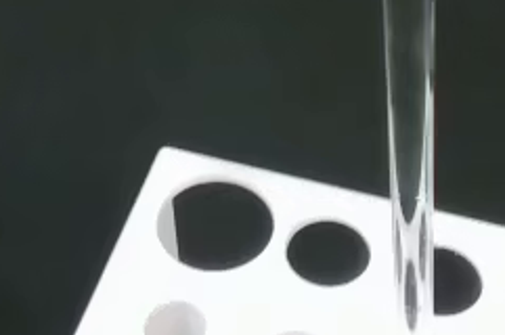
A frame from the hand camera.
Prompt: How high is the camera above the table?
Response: About 367 millimetres.

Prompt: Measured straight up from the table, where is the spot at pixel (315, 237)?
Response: About 78 millimetres.

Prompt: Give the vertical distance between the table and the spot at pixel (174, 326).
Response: About 81 millimetres.

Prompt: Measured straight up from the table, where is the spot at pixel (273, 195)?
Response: About 87 millimetres.

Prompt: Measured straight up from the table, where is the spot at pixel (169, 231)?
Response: About 82 millimetres.

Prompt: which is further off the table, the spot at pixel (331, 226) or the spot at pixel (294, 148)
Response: The spot at pixel (331, 226).

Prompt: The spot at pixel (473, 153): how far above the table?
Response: About 0 millimetres.

